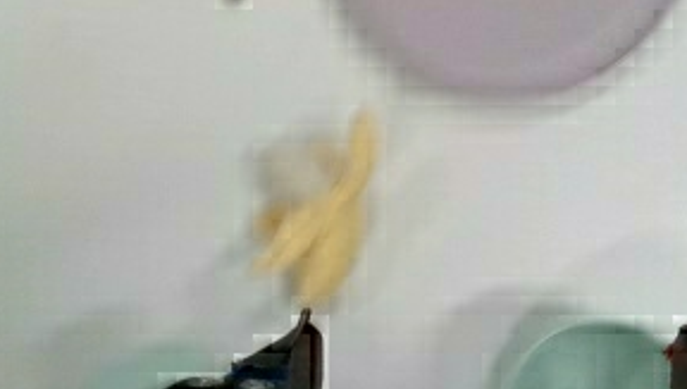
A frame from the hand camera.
What's the range from the camera to the spot at x=390, y=304? In centimetres, please.
~50.3cm
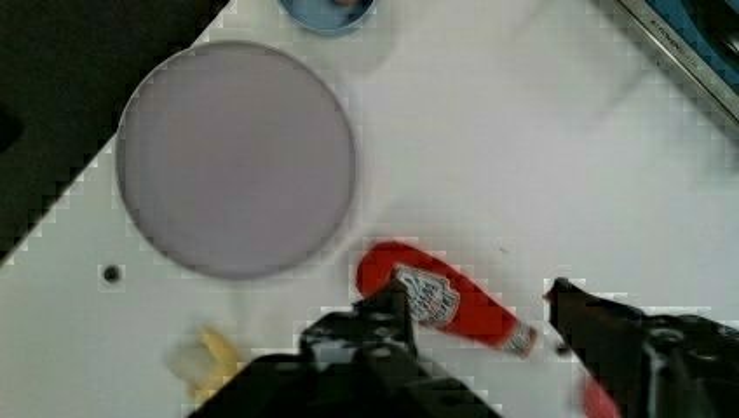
What's the range from the camera to the spot at x=307, y=180? In centimetres, please.
~57.8cm
